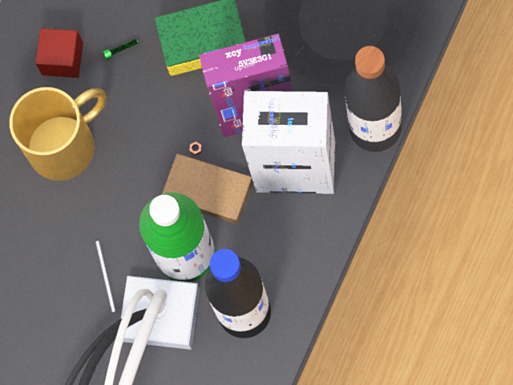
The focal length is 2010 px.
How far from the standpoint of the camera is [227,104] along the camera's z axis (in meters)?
2.206

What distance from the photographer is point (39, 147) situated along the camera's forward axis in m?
2.322

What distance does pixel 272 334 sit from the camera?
224.5 centimetres

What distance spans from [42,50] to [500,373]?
3.312 feet

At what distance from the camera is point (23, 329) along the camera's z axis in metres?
2.270

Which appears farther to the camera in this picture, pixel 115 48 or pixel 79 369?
pixel 115 48

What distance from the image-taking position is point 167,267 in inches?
86.95

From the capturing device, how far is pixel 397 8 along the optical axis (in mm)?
2326

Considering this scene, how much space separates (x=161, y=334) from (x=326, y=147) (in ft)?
0.954

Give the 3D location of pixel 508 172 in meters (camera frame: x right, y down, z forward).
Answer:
(0.385, -0.031, 3.074)

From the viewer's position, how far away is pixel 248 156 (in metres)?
2.153

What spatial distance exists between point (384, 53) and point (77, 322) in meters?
0.466

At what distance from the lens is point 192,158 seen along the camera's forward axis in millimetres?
2308

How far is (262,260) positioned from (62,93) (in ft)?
0.956

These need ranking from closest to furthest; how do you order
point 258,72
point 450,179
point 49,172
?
1. point 258,72
2. point 49,172
3. point 450,179

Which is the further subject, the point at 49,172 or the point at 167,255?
the point at 49,172

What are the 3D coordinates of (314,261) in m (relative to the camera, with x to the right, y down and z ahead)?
(0.065, 0.078, 2.263)
